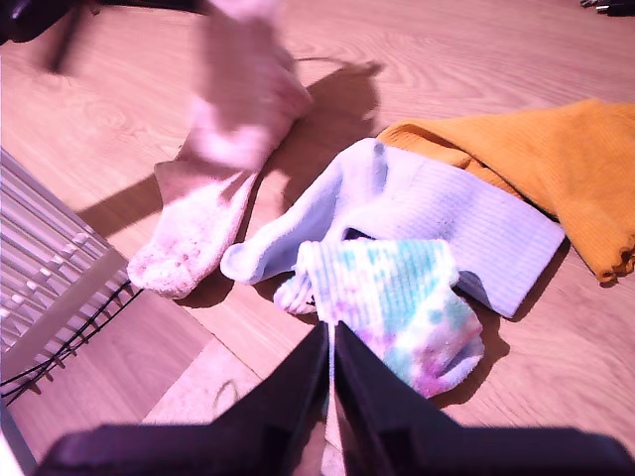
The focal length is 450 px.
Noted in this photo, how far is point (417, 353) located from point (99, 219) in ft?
1.095

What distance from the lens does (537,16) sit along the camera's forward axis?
1.325 feet

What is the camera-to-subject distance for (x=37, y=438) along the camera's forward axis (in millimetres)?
1198

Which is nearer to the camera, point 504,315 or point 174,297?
point 504,315

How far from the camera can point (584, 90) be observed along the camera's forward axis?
0.342m

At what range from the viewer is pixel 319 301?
229 mm

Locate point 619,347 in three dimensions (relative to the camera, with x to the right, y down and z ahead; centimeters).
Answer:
(15.7, 5.7, 24.0)

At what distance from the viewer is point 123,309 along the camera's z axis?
135.1 centimetres

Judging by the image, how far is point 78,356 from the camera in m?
1.303

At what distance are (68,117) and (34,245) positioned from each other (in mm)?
744

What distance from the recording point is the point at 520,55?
383 millimetres

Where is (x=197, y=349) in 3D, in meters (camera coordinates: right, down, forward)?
(-0.336, 0.291, 1.199)

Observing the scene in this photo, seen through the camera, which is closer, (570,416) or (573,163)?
(570,416)

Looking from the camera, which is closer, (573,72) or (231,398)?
(573,72)

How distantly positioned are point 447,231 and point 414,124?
0.084 meters

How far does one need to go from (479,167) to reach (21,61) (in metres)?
0.719

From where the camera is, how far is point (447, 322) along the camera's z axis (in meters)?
0.217

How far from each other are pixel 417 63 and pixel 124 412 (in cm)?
113.3

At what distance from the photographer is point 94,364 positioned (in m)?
1.271

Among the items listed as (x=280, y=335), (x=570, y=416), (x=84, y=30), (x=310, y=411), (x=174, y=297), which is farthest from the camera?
(x=84, y=30)

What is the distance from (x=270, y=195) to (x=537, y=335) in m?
0.224

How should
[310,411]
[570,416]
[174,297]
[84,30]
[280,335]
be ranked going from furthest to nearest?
[84,30], [174,297], [280,335], [570,416], [310,411]

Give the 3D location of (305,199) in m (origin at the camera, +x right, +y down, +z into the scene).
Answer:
(-0.013, -0.027, 0.298)
